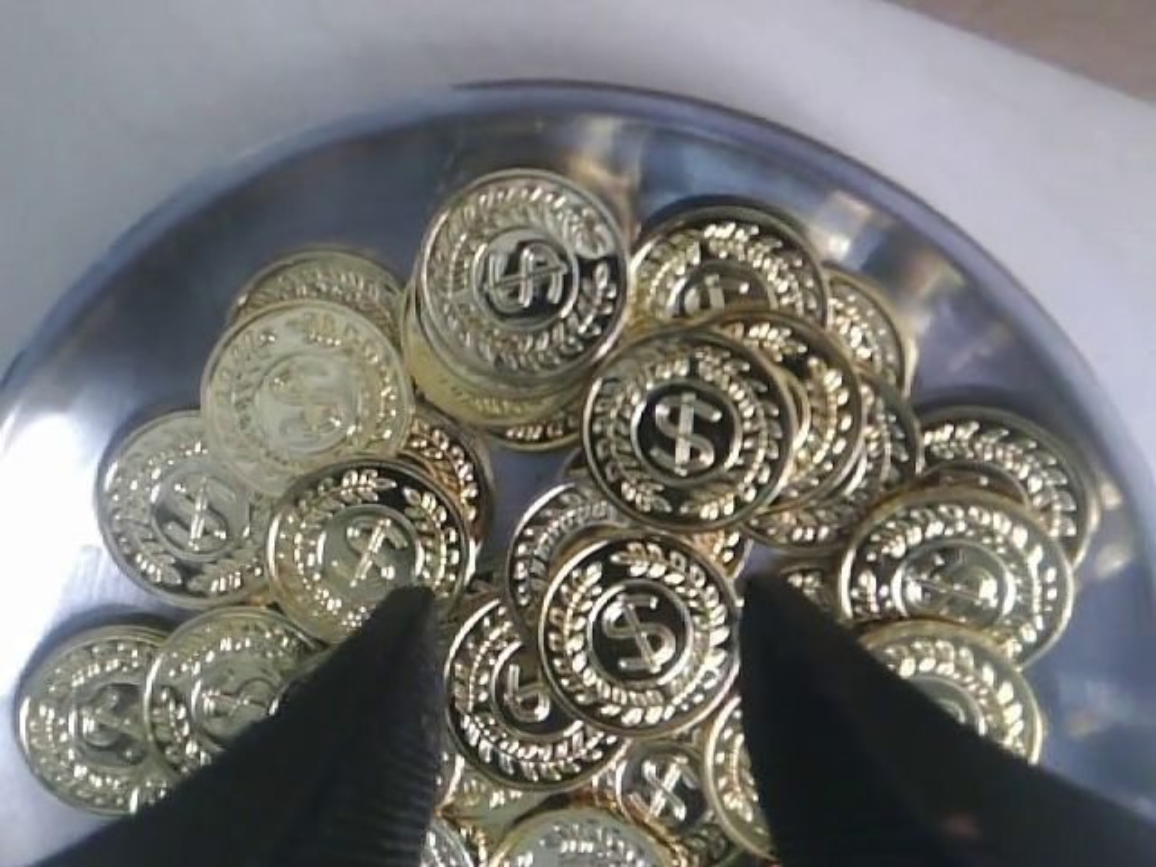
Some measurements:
How much jaw opening does the coin @ (183, 524) require?
=> About 3.4 centimetres.
